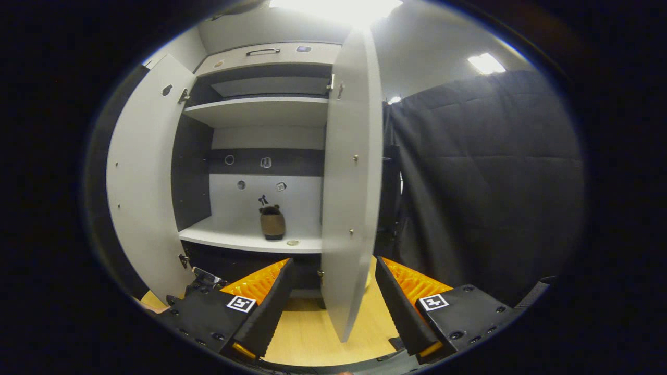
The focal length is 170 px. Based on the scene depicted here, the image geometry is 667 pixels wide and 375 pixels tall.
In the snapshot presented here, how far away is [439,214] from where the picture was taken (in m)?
0.81

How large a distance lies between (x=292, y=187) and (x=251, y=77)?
1.715ft

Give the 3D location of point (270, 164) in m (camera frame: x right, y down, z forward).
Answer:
(-0.260, -0.125, 0.639)

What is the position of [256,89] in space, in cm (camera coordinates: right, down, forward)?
(-31.1, -46.2, 49.7)

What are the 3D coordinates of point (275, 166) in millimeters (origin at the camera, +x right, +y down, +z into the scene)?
(-238, -115, 645)

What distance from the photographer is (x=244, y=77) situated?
38.5 cm

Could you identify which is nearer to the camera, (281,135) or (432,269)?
(281,135)

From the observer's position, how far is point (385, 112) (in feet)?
4.00

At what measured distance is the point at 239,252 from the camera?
0.62 m

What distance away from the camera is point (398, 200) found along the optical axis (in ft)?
3.76

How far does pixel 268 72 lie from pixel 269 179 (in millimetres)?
474

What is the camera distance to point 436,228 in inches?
31.81

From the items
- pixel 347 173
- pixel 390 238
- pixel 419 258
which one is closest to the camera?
pixel 347 173

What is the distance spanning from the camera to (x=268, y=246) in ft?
1.29

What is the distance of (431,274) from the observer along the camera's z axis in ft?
2.48

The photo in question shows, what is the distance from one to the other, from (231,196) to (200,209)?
0.16 m

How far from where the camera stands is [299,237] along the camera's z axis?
48.6 centimetres

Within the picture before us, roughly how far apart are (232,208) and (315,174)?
403mm

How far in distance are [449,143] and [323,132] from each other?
0.69 meters

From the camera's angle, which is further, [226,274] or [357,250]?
[226,274]

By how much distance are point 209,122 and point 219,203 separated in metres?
0.40

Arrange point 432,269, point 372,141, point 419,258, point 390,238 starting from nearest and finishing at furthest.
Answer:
point 372,141
point 432,269
point 419,258
point 390,238

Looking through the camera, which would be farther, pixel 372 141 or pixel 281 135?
pixel 281 135
